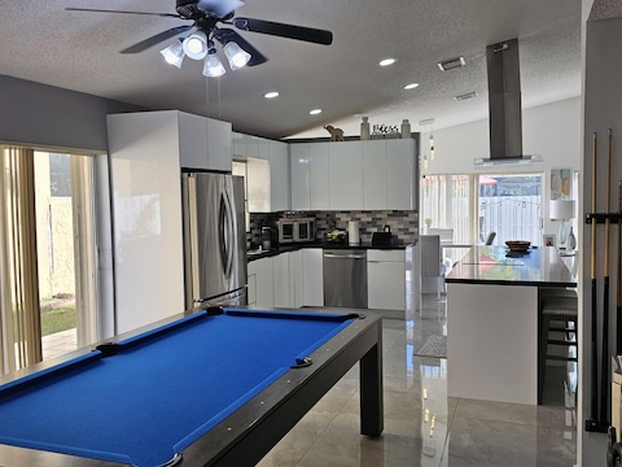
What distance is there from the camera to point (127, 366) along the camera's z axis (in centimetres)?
243

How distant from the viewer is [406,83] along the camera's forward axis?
5951 mm

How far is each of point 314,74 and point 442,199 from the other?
6300 mm

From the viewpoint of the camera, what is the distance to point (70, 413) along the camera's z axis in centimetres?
190

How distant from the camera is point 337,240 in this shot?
739 cm

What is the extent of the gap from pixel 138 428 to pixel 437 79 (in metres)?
5.26

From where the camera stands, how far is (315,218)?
789 centimetres

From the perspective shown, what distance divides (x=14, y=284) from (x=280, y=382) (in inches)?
126

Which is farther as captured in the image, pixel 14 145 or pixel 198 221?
pixel 198 221

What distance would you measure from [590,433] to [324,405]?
1.86m

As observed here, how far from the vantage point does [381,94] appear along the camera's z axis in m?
6.27

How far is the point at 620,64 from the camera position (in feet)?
8.24

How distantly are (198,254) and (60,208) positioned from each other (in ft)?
4.17

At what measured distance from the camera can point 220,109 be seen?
583 cm

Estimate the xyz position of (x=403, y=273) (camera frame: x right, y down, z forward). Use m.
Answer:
(1.16, 0.49, 6.74)

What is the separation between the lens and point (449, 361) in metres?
4.06

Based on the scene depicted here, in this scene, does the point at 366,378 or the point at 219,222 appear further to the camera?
the point at 219,222

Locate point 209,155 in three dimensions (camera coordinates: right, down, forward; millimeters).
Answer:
(-916, -709, 4976)

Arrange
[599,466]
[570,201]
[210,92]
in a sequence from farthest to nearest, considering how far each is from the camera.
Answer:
[570,201], [210,92], [599,466]

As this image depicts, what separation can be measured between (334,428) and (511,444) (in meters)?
1.10

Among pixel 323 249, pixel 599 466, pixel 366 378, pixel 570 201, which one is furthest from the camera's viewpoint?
pixel 570 201

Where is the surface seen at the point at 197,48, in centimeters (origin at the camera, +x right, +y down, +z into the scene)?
(-52, -85, 253)

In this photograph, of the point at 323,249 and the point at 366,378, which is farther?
the point at 323,249
